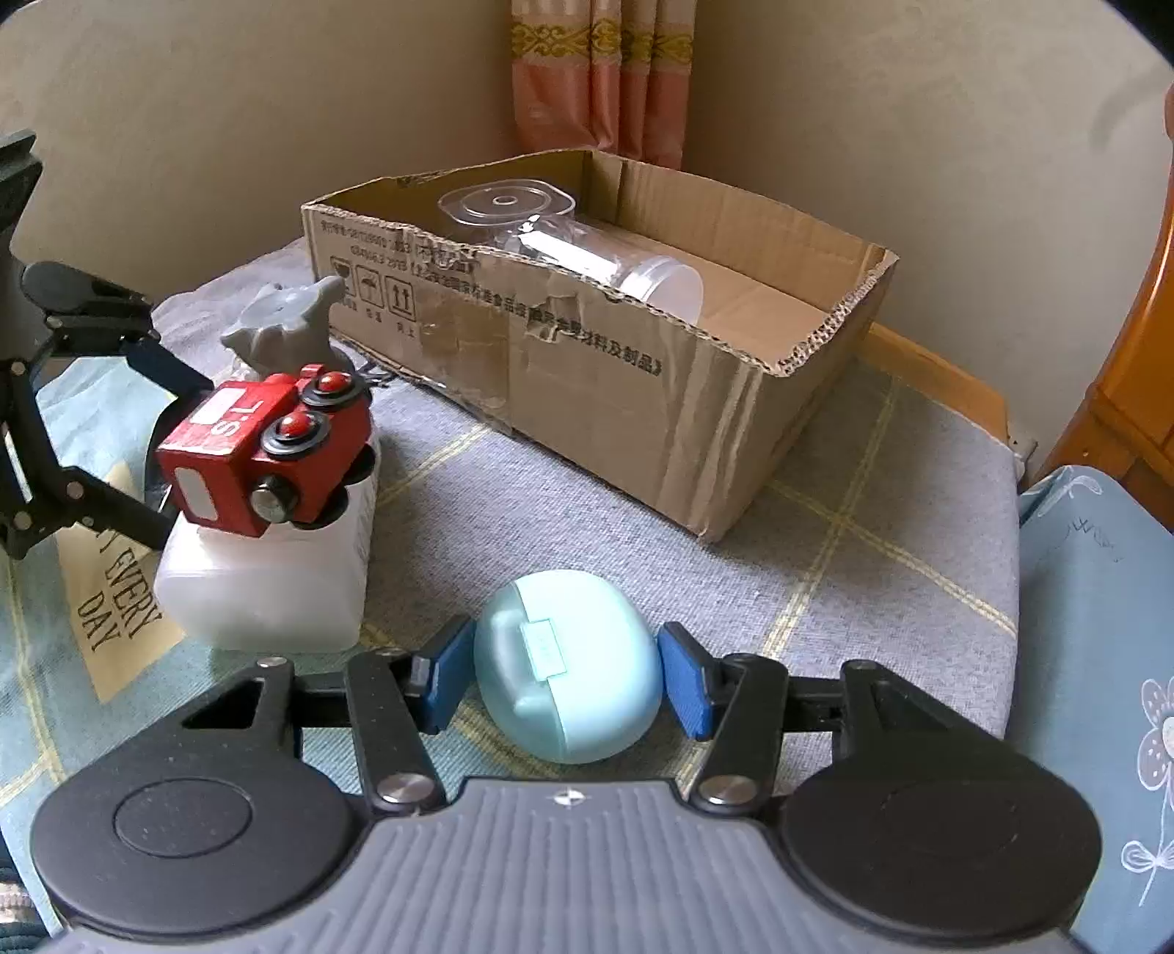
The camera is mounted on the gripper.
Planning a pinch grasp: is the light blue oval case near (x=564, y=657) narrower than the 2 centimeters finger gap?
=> No.
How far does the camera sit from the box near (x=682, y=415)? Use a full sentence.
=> The camera is separated from the box near (x=682, y=415) by 16.8 centimeters.
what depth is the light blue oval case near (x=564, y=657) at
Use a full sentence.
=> From where the picture was taken, the light blue oval case near (x=564, y=657) is about 12.6 centimeters away.
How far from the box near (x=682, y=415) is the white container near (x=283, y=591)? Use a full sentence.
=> The box near (x=682, y=415) lies at a distance from the white container near (x=283, y=591) of about 12.9 centimeters.
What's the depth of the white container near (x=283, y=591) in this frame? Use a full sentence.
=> In camera coordinates, the white container near (x=283, y=591) has a depth of 13.3 centimeters.
